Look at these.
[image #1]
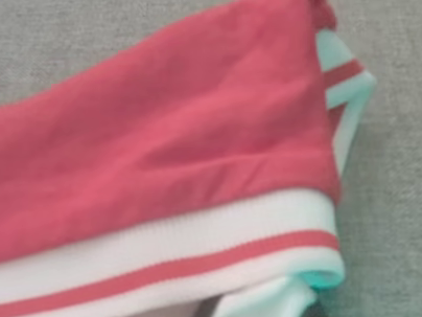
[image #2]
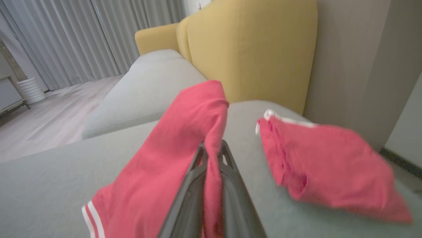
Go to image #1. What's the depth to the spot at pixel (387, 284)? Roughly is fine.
10 cm.

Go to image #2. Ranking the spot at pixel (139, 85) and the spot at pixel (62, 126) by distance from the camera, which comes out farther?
The spot at pixel (62, 126).

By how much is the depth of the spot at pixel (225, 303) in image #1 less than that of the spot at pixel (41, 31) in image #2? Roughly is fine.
254 cm.

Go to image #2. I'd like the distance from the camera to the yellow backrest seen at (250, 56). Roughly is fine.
51 cm.

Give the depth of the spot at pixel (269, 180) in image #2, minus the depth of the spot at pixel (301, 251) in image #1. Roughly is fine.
15 cm.

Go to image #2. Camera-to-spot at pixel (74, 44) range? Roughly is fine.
284 cm.

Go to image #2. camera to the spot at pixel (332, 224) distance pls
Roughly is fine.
18 cm.

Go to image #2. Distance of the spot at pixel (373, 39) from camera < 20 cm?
No.

